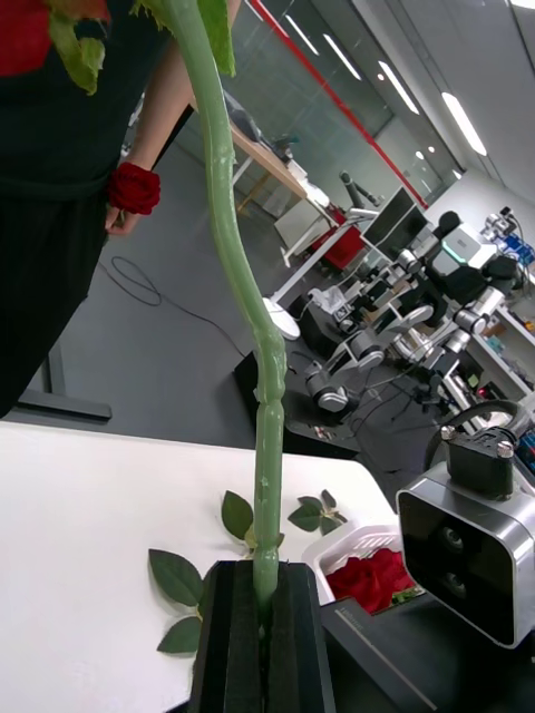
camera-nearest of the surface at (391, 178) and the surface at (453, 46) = The surface at (453, 46)
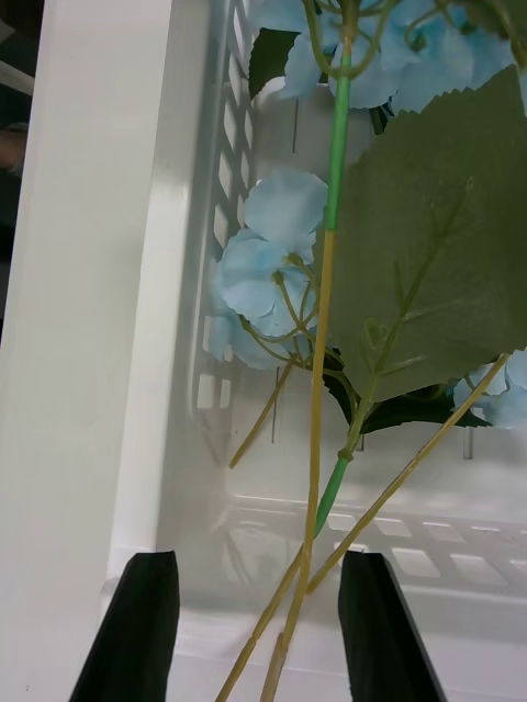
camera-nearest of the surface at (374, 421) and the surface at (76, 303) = The surface at (374, 421)
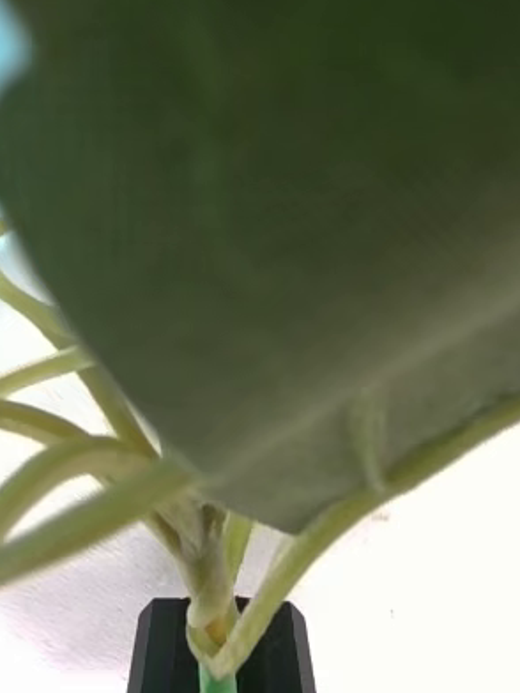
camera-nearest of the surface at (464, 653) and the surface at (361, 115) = The surface at (361, 115)
